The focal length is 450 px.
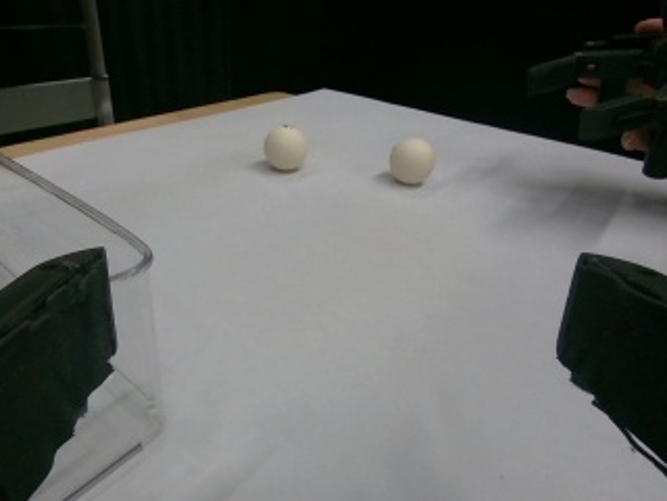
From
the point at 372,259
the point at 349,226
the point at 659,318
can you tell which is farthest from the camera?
the point at 349,226

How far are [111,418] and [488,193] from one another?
14.37 inches

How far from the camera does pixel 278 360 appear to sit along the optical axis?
216 millimetres

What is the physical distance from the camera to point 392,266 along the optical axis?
11.82 inches

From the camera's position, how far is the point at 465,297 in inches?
10.99

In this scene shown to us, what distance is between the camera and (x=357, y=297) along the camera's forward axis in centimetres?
26.6

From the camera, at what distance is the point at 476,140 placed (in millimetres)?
557

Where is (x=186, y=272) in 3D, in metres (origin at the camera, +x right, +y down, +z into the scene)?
(-0.089, 0.013, 0.267)

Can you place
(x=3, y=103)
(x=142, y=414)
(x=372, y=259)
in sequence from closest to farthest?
1. (x=142, y=414)
2. (x=372, y=259)
3. (x=3, y=103)

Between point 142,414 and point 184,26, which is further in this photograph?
point 184,26

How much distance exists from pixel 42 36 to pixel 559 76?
67.23 inches

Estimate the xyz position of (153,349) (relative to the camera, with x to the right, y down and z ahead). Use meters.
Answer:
(-0.062, 0.034, 0.151)

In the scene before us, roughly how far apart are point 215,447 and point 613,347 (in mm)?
144

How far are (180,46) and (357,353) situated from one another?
7.308 feet

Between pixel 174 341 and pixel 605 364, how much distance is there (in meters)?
0.187

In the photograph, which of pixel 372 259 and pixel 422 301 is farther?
pixel 372 259

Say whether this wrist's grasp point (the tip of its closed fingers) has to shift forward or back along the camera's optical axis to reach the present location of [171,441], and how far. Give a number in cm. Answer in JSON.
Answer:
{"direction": "forward", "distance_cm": 5.8}

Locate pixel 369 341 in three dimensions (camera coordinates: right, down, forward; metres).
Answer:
(0.018, 0.047, 0.236)

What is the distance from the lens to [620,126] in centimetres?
33.2

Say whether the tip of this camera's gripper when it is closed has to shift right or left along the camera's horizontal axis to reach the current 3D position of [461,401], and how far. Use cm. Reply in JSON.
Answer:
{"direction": "right", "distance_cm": 5.8}

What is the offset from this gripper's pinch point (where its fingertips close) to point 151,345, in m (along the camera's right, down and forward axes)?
(-0.062, 0.025, 0.035)

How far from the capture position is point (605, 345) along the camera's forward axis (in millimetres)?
81

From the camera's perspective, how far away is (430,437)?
191mm

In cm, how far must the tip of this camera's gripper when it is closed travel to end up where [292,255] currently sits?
18.4

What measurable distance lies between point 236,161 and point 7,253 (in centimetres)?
23.0

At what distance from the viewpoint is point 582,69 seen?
0.395 meters
